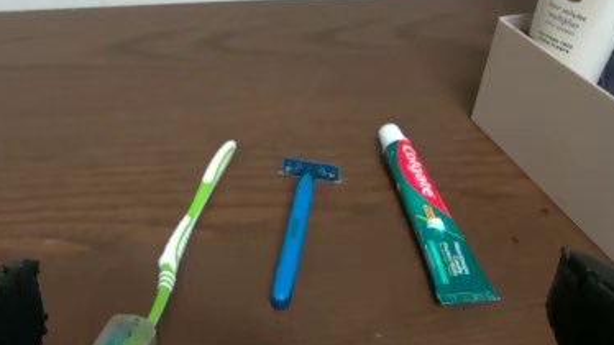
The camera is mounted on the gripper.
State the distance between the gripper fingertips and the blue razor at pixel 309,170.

10.6in

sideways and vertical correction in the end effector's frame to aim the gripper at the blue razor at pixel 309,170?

0.6in to the right / 5.3in down

